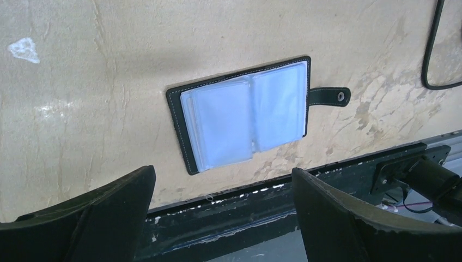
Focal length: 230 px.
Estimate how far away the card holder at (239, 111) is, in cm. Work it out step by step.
True size ≈ 19.0 cm
Edge pixels: (176, 133), (346, 88)
Apparent size = √((346 - 176)² + (133 - 88)²) = 176 px
Distance = focal length × true size / apparent size = 230 × 19.0 / 176 = 24.8 cm
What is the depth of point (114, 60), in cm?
18.9
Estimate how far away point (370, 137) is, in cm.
37.3
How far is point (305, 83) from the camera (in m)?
0.261
